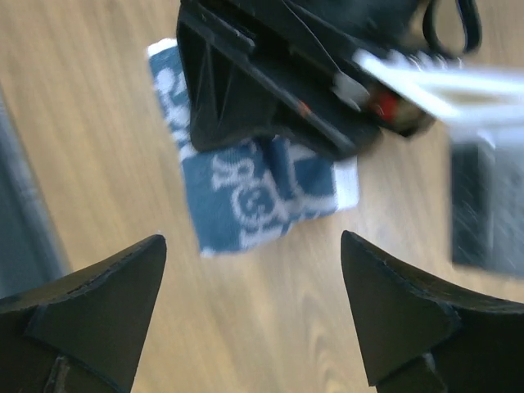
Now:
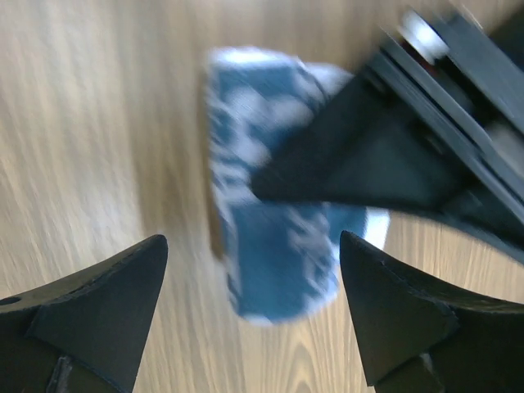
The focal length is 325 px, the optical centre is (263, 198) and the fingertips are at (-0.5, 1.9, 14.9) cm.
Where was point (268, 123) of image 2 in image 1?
[180, 88]
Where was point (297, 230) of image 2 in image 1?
[223, 173]
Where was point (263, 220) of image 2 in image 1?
[202, 166]
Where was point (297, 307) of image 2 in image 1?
[234, 241]
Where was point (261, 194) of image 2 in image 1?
[198, 146]
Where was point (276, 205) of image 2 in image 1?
[208, 151]
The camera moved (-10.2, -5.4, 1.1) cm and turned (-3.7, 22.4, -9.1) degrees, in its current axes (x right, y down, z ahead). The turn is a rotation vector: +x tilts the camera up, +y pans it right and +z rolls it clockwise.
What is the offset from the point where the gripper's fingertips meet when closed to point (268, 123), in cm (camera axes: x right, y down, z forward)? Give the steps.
Match in image 1: (180, 88)
Lens distortion: small
With the camera's turn undone = (180, 88) rotated by (3.7, -22.4, 9.1) degrees = (43, 13)
Parallax in x = 43 − 268 = -225 px
Pixels from centre = 43 − 263 = -220 px
Depth = (focal length × move right − pixels from centre × move ahead) ÷ parallax = (325 × (-10.2) − (-220) × 1.1) ÷ (-225) = (-3315 − (-242)) ÷ (-225) = -3073 ÷ (-225) = 13.7 cm
Right of the camera = (x − centre x) × depth ÷ focal length = (268 − 263) × 13.7 ÷ 325 = 0.2 cm
Down from the camera = (y − centre y) × depth ÷ focal length = (123 − 198) × 13.7 ÷ 325 = -3.2 cm
From the fingertips = (right, down, depth) − fingertips = (0.2, -3.2, 13.7) − (-0.5, 1.9, 14.9) = (0.7, -5.1, -1.2) cm
If I closed now, would that point be between the fingertips? no
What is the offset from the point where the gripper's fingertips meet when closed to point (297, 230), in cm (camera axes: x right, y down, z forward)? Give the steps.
Match in image 1: (223, 173)
Lens distortion: small
With the camera's turn undone = (223, 173) rotated by (3.7, -22.4, 9.1) degrees = (87, 129)
Parallax in x = 87 − 297 = -210 px
Pixels from centre = 87 − 263 = -176 px
Depth = (focal length × move right − pixels from centre × move ahead) ÷ parallax = (325 × (-10.2) − (-176) × 1.1) ÷ (-210) = (-3315 − (-193.6)) ÷ (-210) = -3121.4 ÷ (-210) = 14.9 cm
Right of the camera = (x − centre x) × depth ÷ focal length = (297 − 263) × 14.9 ÷ 325 = 1.6 cm
Down from the camera = (y − centre y) × depth ÷ focal length = (230 − 198) × 14.9 ÷ 325 = 1.5 cm
From the fingertips = (right, down, depth) − fingertips = (1.6, 1.5, 14.9) − (-0.5, 1.9, 14.9) = (2.1, -0.4, 0.0) cm
If I closed now, would that point be between the fingertips? maybe
